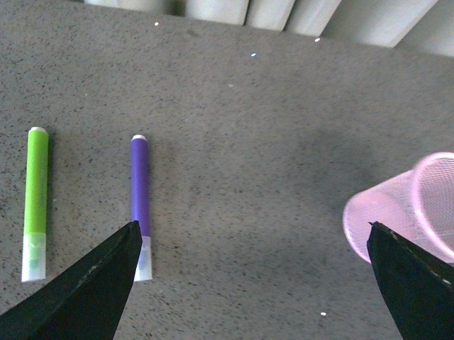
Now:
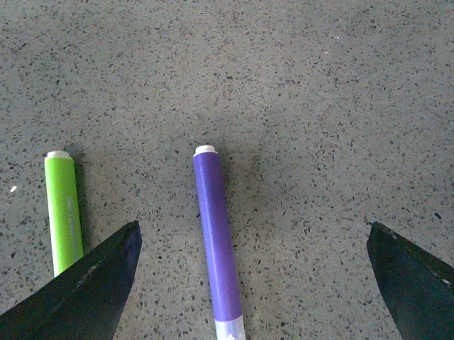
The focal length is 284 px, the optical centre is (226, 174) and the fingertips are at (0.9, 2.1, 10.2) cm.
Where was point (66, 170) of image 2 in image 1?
[43, 139]
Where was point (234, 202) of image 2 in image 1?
[154, 172]
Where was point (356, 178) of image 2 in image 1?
[232, 166]
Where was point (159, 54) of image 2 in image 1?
[117, 79]
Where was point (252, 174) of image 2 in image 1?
[167, 157]
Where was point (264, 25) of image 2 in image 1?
[187, 72]
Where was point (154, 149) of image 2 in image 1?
[106, 136]
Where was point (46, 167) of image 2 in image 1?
[29, 135]
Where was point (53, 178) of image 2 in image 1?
[33, 142]
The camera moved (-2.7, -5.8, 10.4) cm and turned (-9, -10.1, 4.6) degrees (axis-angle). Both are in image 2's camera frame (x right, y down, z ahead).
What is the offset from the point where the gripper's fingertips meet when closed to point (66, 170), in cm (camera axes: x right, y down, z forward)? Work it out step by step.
In image 1: (43, 139)
Lens distortion: small
Without the rotation = (43, 139) rotated by (9, 10.1, -4.6) degrees = (100, 110)
Parallax in y = 110 - 170 = -60 px
Pixels from centre = 110 - 174 = -64 px
Depth = (focal length * move down - pixels from centre * move ahead) / parallax = (284 * (-5.8) - (-64) * 10.4) / (-60) = (-1647.2 - (-665.6)) / (-60) = -981.6 / (-60) = 16.4 cm
Right of the camera ~ -9.4 cm
Down from the camera ~ -0.2 cm
Offset = (right, down, depth) - fingertips = (-9.4, -0.2, 16.4) - (0.9, 2.1, 10.2) = (-10.3, -2.3, 6.2) cm
If I closed now, would that point be between the fingertips? no
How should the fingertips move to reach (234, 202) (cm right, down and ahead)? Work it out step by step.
In image 1: (154, 172)
Lens distortion: small
Without the rotation = (154, 172) rotated by (9, 10.1, -4.6) degrees = (203, 131)
Parallax in y = 131 - 202 = -71 px
Pixels from centre = 131 - 174 = -43 px
Depth = (focal length * move down - pixels from centre * move ahead) / parallax = (284 * (-5.8) - (-43) * 10.4) / (-71) = (-1647.2 - (-447.2)) / (-71) = -1200 / (-71) = 16.9 cm
Right of the camera = (x - centre x) * depth / focal length = (234 - 226) * 16.9 / 284 = 0.5 cm
Down from the camera = (y - centre y) * depth / focal length = (202 - 174) * 16.9 / 284 = 1.7 cm
Offset = (right, down, depth) - fingertips = (0.5, 1.7, 16.9) - (0.9, 2.1, 10.2) = (-0.4, -0.4, 6.7) cm
If I closed now, would that point be between the fingertips? no
